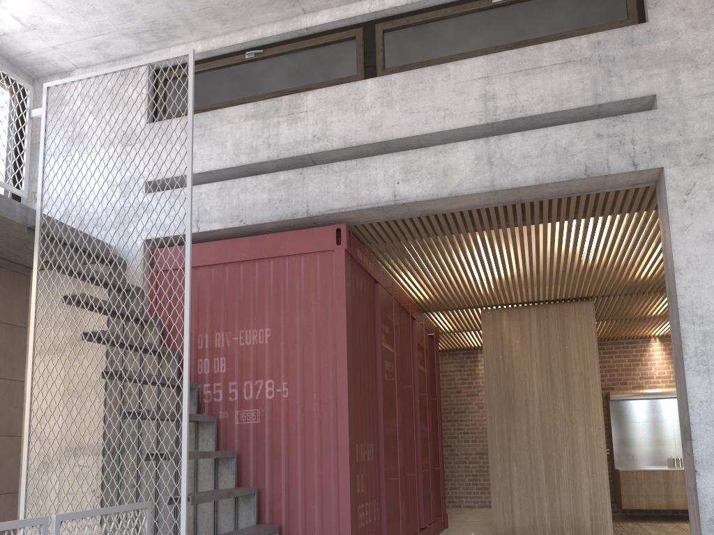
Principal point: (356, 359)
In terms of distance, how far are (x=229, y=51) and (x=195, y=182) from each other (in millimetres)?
1253

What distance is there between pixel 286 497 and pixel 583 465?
4.54m

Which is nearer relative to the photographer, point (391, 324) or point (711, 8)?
point (711, 8)

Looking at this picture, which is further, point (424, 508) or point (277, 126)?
point (424, 508)

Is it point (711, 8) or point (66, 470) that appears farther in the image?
point (66, 470)

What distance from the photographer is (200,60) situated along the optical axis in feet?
18.9

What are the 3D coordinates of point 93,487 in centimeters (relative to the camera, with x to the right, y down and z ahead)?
(-231, 113, 538)

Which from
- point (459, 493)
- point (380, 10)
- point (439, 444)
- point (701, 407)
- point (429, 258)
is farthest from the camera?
point (459, 493)

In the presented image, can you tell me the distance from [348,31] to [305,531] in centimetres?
427

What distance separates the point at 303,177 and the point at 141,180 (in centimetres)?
163

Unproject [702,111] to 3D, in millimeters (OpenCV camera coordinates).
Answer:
(2445, -1760, 4328)

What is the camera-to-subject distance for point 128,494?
5268mm

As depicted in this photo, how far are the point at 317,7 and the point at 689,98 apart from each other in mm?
3120

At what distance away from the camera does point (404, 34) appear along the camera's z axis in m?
5.20

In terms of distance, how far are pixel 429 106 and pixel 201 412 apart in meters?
3.18

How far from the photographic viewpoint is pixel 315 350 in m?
5.08

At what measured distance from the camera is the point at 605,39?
460 cm

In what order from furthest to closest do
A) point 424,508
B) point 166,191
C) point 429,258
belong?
point 424,508
point 429,258
point 166,191

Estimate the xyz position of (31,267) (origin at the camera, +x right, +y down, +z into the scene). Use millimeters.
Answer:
(-3075, -872, 5768)

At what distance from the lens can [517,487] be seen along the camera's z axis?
8063mm

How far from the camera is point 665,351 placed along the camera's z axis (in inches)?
449

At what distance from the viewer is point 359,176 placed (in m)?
5.03

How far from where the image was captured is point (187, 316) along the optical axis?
417cm
